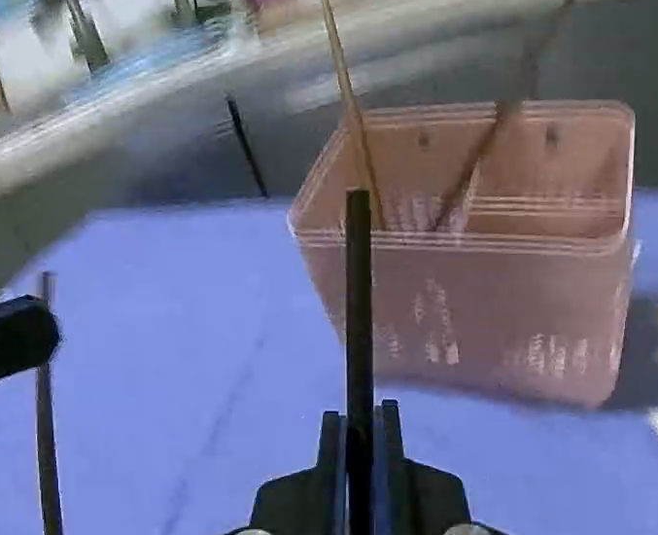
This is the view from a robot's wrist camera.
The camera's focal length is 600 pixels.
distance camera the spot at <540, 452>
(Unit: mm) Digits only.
273
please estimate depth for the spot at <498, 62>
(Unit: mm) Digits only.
717
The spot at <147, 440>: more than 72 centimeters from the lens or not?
no
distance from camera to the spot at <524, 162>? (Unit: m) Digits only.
0.317
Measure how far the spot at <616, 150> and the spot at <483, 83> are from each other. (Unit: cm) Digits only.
48.0
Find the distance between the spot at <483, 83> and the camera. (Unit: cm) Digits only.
73.1
